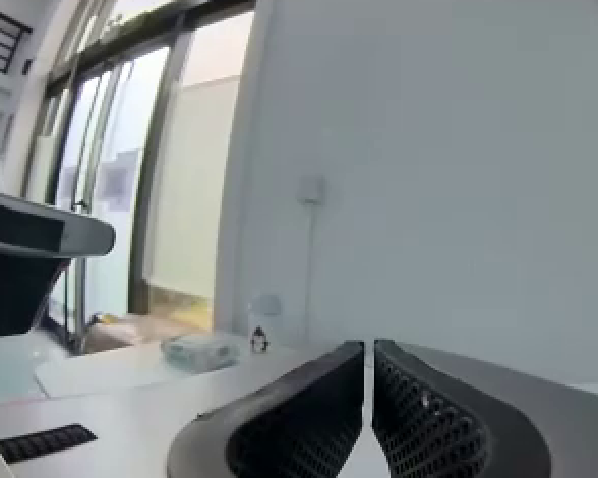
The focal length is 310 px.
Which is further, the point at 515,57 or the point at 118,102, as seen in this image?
the point at 118,102

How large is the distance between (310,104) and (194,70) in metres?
1.298

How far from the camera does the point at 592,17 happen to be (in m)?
0.557

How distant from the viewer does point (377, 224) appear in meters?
0.907

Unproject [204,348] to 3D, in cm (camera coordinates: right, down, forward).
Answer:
(-23.0, 26.3, 73.8)

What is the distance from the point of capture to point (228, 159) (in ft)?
3.844

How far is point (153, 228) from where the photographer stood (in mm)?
1878

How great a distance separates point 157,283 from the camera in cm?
183.0

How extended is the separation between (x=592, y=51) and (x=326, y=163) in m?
0.974

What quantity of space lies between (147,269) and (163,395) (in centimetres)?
146.2

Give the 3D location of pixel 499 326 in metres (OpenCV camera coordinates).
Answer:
(0.536, 0.259, 0.728)

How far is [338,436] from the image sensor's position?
0.305 feet

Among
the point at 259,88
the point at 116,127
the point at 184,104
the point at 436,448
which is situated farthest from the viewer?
the point at 116,127

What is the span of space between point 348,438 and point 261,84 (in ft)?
4.135

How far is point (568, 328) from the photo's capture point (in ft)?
2.079

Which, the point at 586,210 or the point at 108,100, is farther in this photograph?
the point at 108,100

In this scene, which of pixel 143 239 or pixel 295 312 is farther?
pixel 143 239

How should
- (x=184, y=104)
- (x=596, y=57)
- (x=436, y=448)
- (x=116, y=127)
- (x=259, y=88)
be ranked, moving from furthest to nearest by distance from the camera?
(x=116, y=127), (x=184, y=104), (x=259, y=88), (x=596, y=57), (x=436, y=448)

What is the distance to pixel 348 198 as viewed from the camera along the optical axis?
0.954 metres

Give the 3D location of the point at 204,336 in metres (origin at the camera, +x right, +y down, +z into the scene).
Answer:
(-0.253, 0.259, 0.819)

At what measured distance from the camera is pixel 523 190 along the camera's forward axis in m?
0.703

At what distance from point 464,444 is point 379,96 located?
1.022 metres

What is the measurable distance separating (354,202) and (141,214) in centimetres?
148.6
